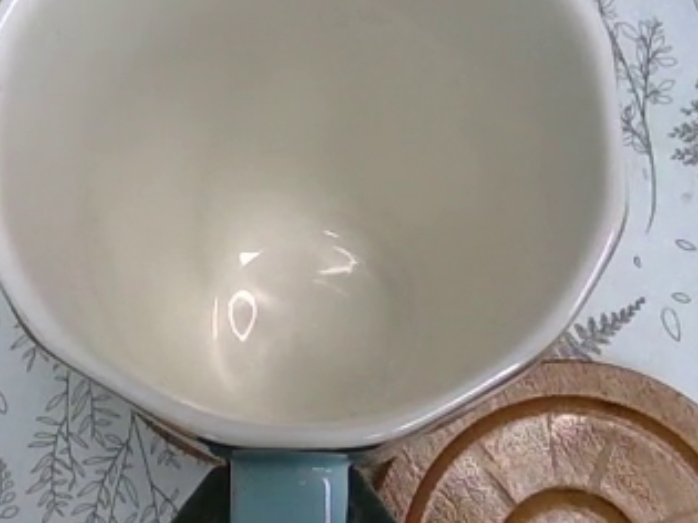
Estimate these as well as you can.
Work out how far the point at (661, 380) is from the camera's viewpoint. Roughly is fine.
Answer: ~25 centimetres.
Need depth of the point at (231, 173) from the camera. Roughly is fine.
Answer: ~15 centimetres.
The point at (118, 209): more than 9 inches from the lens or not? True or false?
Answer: False.
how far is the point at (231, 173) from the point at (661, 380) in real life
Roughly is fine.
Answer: ~15 centimetres.
